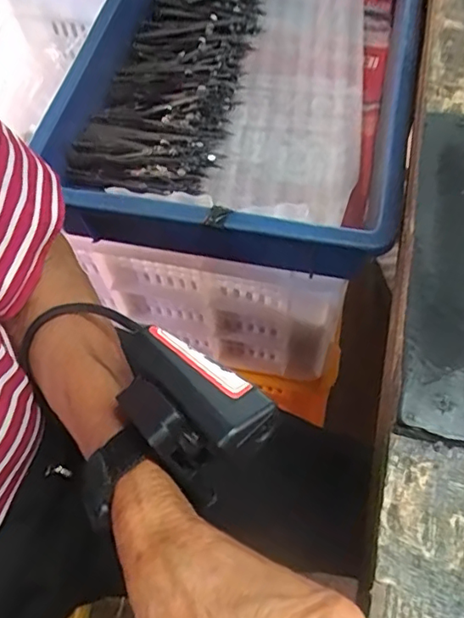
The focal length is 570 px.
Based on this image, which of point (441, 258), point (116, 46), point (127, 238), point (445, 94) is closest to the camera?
point (441, 258)

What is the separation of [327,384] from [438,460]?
420 mm

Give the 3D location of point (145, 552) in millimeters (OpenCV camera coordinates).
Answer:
(-30, 84, 197)

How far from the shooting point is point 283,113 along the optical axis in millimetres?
532

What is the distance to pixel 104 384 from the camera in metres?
0.27

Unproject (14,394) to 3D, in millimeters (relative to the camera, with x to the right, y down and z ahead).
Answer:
(-113, 44, 294)

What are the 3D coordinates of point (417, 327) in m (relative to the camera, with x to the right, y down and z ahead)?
(0.098, 0.010, 0.301)

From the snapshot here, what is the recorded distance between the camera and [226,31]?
543mm

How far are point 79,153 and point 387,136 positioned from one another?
0.25 m

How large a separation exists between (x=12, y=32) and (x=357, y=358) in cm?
79.5

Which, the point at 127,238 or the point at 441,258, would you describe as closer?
the point at 441,258

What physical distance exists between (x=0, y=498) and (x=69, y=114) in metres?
0.32

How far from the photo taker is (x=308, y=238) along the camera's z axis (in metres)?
0.39

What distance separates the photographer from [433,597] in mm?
253

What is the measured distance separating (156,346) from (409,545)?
147 mm

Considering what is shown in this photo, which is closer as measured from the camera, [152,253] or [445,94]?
[445,94]

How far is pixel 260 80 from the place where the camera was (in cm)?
54.8

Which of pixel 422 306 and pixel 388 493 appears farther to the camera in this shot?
pixel 422 306

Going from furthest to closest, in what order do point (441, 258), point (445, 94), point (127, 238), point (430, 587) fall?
point (127, 238) → point (445, 94) → point (441, 258) → point (430, 587)

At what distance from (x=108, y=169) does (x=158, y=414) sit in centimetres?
29.4

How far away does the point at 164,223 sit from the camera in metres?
0.41

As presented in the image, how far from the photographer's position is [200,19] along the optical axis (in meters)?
0.55

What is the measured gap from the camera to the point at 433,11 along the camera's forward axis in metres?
0.44
